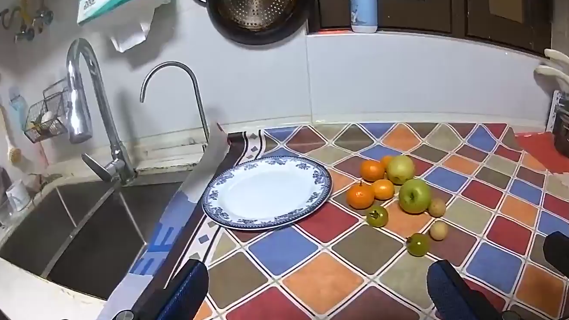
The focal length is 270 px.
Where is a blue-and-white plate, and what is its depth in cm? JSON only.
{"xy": [264, 194], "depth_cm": 44.2}
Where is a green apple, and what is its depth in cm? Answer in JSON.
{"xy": [415, 191], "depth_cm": 35.2}
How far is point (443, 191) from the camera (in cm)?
41.7
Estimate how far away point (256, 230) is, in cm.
36.5
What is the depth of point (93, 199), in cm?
51.2
